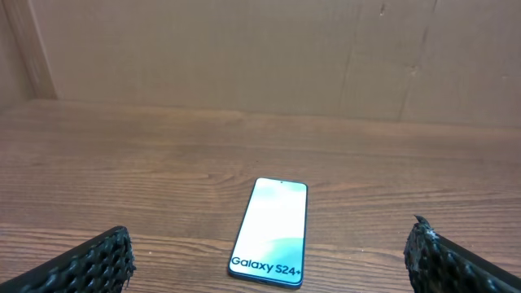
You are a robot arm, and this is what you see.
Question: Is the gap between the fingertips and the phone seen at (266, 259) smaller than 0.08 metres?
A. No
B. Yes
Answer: A. No

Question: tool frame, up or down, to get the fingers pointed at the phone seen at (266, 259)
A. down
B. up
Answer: A. down

